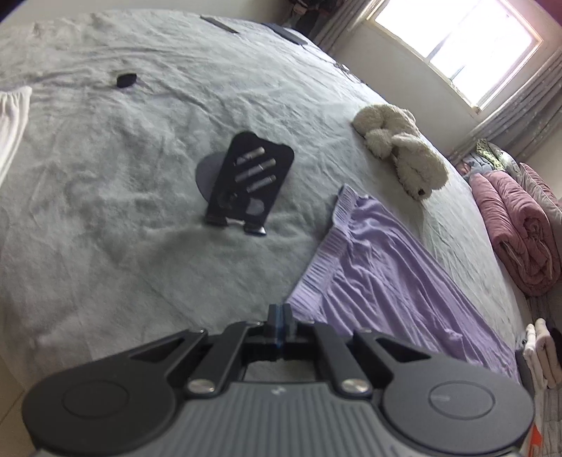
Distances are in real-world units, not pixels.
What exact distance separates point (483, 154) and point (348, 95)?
1632 millimetres

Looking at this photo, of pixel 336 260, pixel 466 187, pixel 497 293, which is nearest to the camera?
pixel 336 260

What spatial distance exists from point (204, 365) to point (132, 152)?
220 mm

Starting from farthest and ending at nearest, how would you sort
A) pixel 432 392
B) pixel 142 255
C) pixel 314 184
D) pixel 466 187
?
pixel 466 187
pixel 314 184
pixel 142 255
pixel 432 392

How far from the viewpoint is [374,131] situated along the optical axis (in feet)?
1.685

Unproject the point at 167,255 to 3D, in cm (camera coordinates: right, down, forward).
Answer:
(-8.0, 0.5, 17.9)

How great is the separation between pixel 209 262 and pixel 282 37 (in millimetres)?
1378

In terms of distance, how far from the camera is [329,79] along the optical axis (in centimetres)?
81.4

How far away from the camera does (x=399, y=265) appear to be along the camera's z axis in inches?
12.48

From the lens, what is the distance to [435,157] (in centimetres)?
46.2

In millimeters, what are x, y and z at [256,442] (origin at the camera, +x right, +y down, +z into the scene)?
(-4, 39, 42)

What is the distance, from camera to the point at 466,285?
0.449 meters

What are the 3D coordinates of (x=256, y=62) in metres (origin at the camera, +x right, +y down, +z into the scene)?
(-0.051, -0.461, 0.534)

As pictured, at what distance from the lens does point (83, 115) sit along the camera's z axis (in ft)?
0.654

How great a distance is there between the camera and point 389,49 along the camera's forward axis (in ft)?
5.759

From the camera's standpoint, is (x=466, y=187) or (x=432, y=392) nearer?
(x=432, y=392)

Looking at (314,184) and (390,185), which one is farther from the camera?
(390,185)

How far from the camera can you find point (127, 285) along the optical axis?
0.494ft

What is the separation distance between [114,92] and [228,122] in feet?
0.530

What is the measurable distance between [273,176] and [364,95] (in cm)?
104.6

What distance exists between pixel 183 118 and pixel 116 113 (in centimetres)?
8.3

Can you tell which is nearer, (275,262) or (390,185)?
(275,262)

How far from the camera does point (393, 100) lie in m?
2.031
